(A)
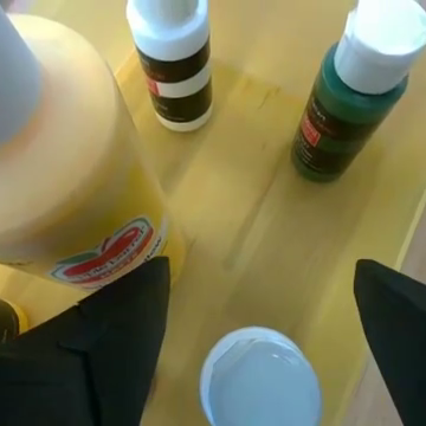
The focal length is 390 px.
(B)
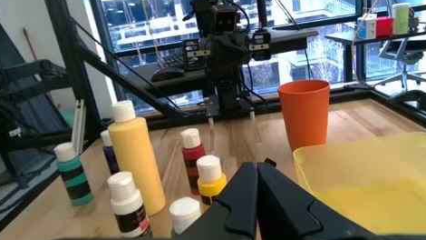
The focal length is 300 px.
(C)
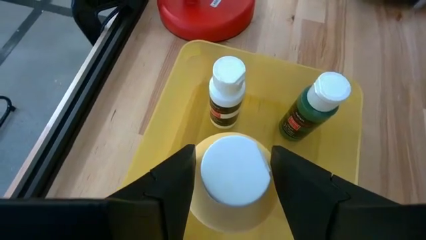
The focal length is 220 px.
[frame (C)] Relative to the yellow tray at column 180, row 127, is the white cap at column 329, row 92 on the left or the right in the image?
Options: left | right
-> right
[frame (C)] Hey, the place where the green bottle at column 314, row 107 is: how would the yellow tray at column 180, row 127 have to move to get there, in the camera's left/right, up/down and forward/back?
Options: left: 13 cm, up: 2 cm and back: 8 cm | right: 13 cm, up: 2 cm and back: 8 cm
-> right: 13 cm, up: 2 cm and back: 8 cm
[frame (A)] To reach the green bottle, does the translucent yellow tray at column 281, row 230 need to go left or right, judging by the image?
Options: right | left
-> right
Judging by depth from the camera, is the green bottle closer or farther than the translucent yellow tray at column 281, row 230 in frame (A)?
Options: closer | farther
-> closer
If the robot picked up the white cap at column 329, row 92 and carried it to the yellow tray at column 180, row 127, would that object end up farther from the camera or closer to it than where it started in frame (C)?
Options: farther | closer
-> farther
